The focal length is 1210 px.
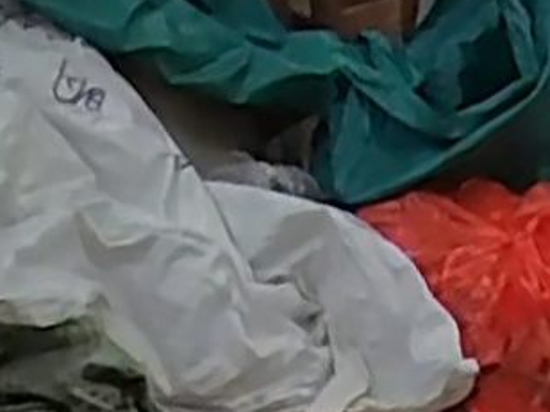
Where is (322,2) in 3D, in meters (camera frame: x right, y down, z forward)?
(0.103, -0.441, 2.600)

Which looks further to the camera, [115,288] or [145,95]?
[145,95]

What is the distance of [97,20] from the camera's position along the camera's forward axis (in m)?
1.28

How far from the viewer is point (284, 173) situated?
4.297ft

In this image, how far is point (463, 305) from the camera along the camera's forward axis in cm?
111.8

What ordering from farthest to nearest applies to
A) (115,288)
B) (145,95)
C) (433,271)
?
(145,95)
(433,271)
(115,288)

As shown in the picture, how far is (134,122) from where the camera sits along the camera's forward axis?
1198 mm

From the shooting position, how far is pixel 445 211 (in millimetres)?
1264

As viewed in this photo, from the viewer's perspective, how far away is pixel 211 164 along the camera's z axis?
1311 millimetres

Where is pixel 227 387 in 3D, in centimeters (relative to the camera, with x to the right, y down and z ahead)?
(-4.1, 15.8, 105.2)

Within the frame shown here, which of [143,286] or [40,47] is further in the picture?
[40,47]

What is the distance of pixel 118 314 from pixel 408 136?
16.93 inches

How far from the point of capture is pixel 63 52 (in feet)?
4.06

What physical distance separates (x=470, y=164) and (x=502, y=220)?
9.7 cm

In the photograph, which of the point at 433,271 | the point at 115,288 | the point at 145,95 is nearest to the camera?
the point at 115,288

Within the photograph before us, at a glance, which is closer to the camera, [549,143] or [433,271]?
[433,271]

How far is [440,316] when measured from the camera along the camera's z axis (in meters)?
1.07

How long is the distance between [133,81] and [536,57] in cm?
44.3

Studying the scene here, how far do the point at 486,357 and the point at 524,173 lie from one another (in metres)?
0.35

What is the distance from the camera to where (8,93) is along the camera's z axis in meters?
1.13

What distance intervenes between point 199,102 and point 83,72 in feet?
0.48

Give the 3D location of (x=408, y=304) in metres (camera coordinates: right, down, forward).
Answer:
(0.120, 0.088, 1.090)

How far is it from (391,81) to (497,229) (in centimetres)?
26.2
